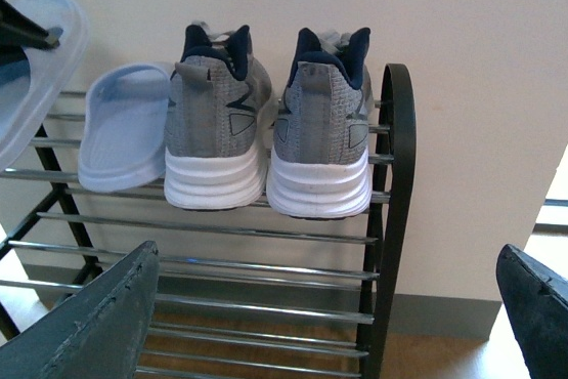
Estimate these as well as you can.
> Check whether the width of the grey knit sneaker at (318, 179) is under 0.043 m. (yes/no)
No
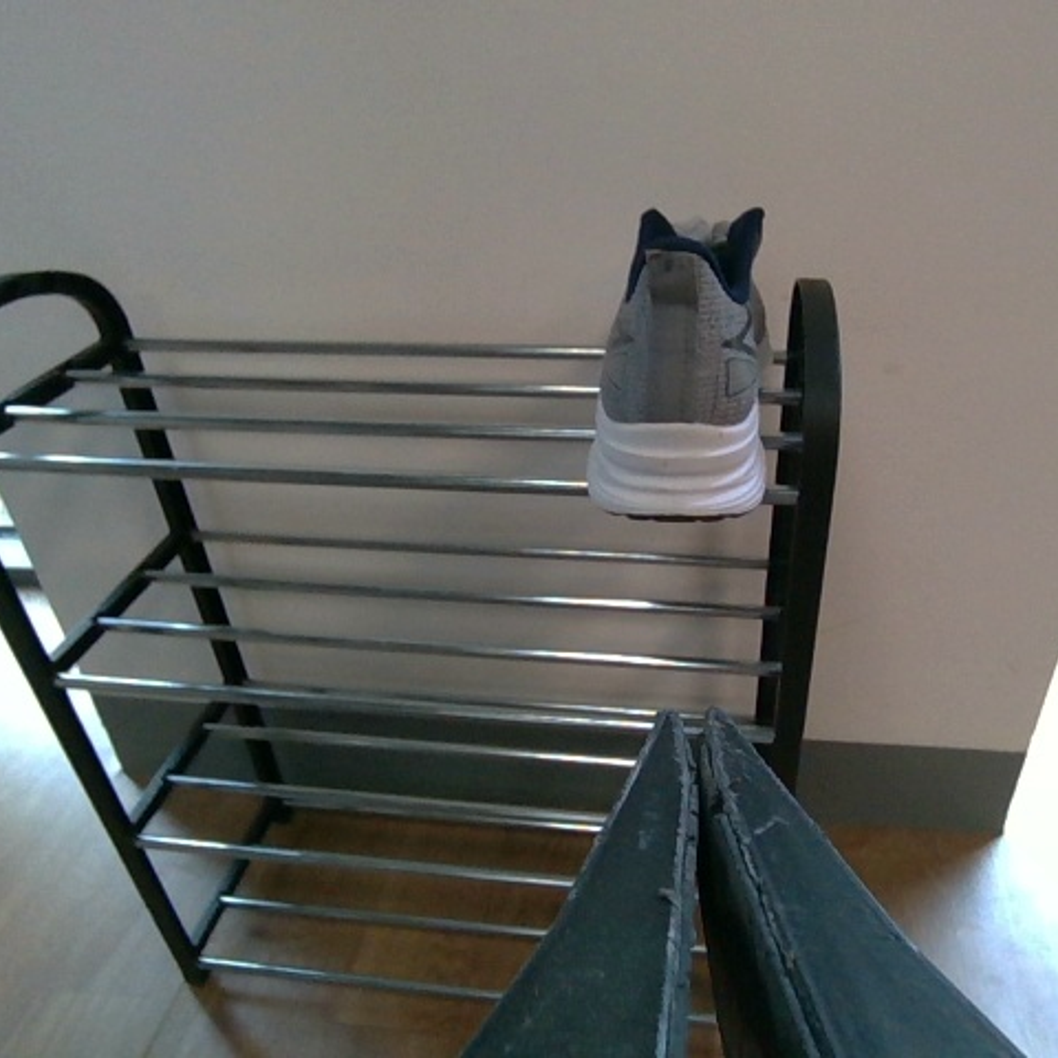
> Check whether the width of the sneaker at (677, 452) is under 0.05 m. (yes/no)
No
